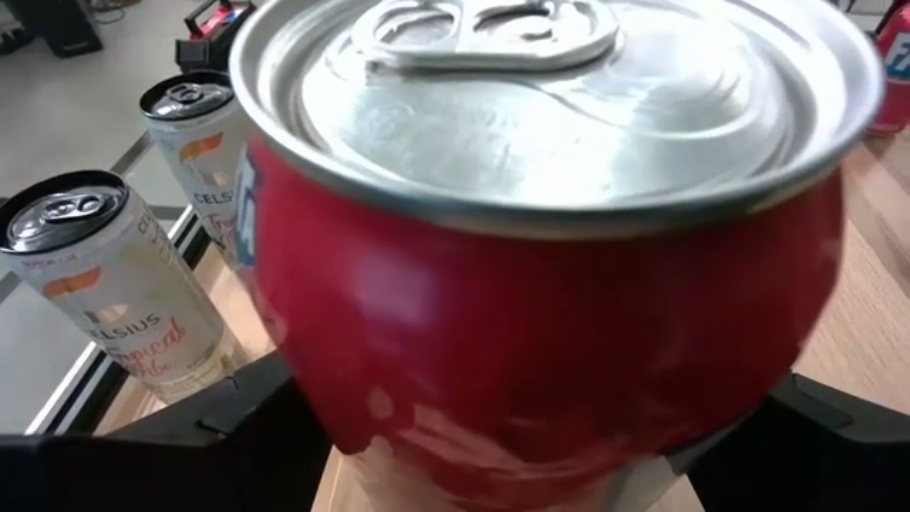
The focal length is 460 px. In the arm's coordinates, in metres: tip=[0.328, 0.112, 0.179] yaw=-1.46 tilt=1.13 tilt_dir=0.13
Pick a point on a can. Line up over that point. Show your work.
Can: pixel (541, 256)
Spot straight below the gripper: (500, 340)
Error right in the image ≈ 0.002 m
Error up in the image ≈ -0.029 m (measured in the arm's xy plane; from this camera angle, the point appears above the landing spot)
Image right, in the arm's axes = (cos(yaw), sin(yaw)) = (cos(-1.46), sin(-1.46)) = (0.111, -0.994)
Image up, in the arm's axes = (-sin(yaw), cos(yaw)) = (0.994, 0.111)
Move = error right × image right + error up × image up = 0.002 × (0.111, -0.994) + (-0.029) × (0.994, 0.111) = (-0.029, -0.005) m
New position = tip + move = (0.328, 0.112) + (-0.029, -0.005) = (0.299, 0.107) m
Length of the move = √((-0.029)² + (-0.005)²) = 0.029 m
Lined up to begin with (within 0.02 m)? 0.029 ≥ 0.02, so no
